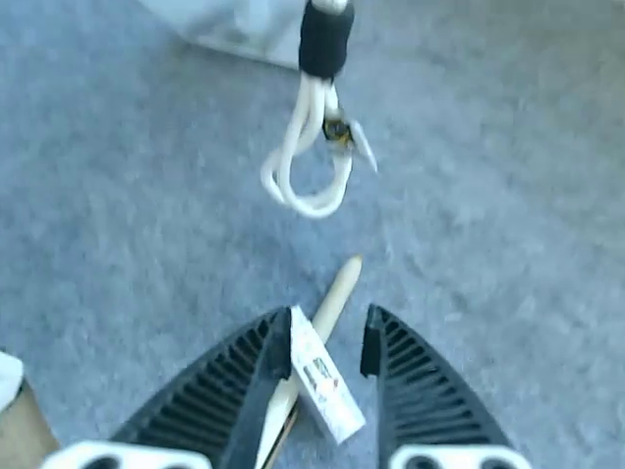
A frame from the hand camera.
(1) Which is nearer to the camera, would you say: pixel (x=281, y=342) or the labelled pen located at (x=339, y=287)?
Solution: pixel (x=281, y=342)
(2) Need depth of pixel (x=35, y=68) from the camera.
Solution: 318 mm
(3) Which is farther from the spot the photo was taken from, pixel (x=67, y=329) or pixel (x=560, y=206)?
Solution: pixel (x=560, y=206)
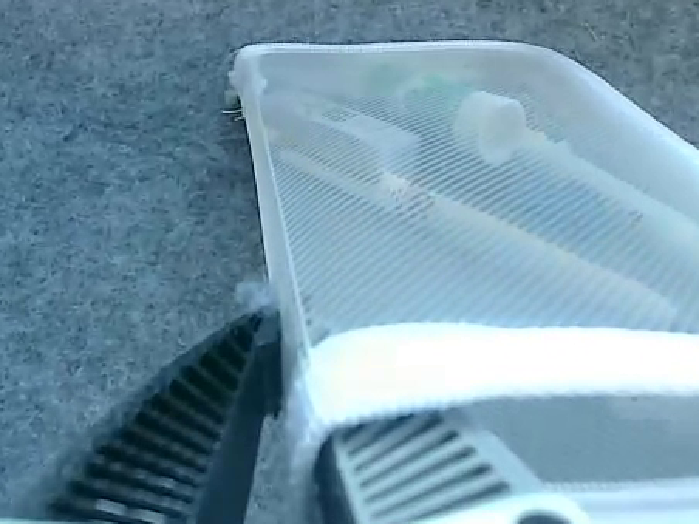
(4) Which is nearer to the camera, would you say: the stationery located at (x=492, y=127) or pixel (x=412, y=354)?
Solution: pixel (x=412, y=354)
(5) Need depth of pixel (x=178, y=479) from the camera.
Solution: 91 mm
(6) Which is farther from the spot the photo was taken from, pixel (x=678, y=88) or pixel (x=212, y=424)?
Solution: pixel (x=678, y=88)
